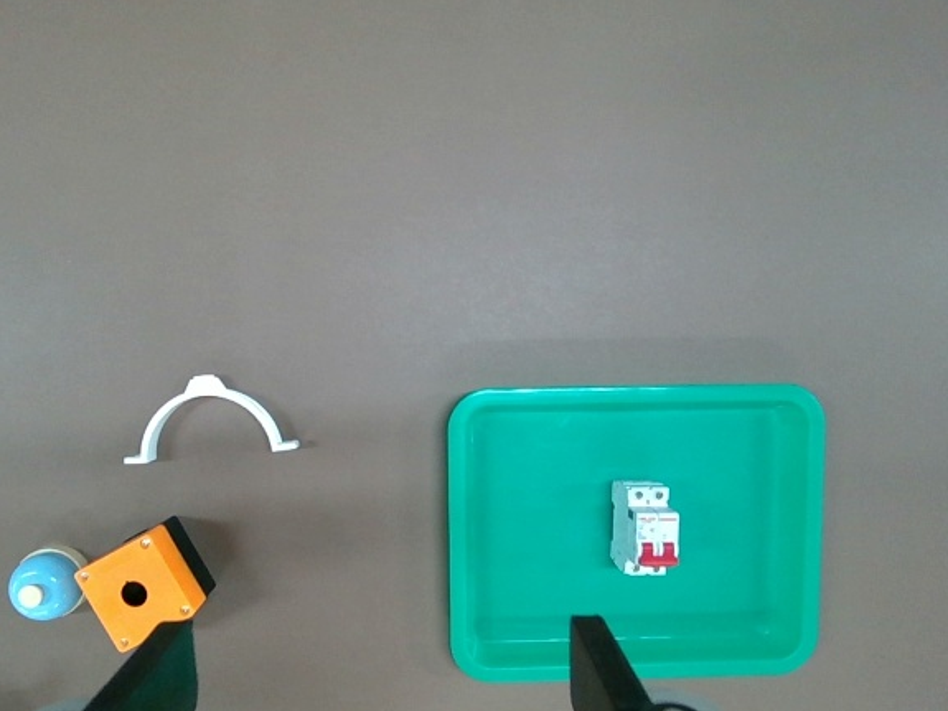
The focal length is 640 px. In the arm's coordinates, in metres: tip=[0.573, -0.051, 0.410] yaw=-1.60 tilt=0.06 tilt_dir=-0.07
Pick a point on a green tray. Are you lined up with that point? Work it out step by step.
Green tray: at (536, 459)
Where the gripper would land: (407, 436)
Error right in the picture ≈ 0.117 m
Error up in the picture ≈ -0.023 m
Picture right, in the arm's axes = (cos(yaw), sin(yaw)) = (cos(-1.60), sin(-1.60)) = (-0.029, -1.000)
Picture up, in the arm's axes = (-sin(yaw), cos(yaw)) = (1.000, -0.029)
Move = error right × picture right + error up × picture up = 0.117 × (-0.029, -1.000) + (-0.023) × (1.000, -0.029) = (-0.026, -0.116) m
Target = tip + move = (0.573, -0.051) + (-0.026, -0.116) = (0.547, -0.167) m
Length of the move = √((-0.026)² + (-0.116)²) = 0.119 m
Lined up (within 0.02 m)? 0.119 ≥ 0.02, so no
